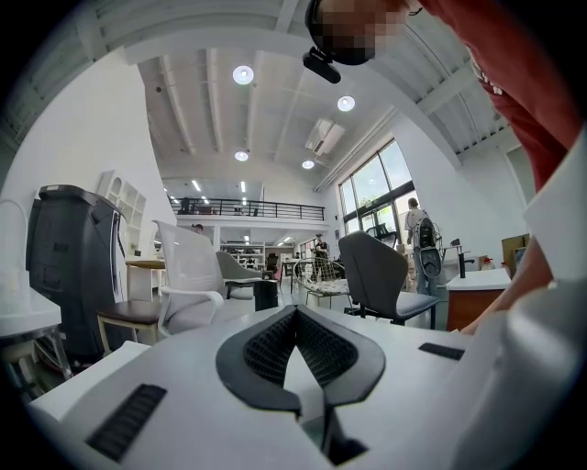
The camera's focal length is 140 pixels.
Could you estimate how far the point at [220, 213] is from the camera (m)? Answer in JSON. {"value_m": 5.17}
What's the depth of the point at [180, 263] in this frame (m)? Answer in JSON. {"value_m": 0.54}
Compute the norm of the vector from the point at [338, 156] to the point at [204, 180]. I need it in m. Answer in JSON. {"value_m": 5.58}
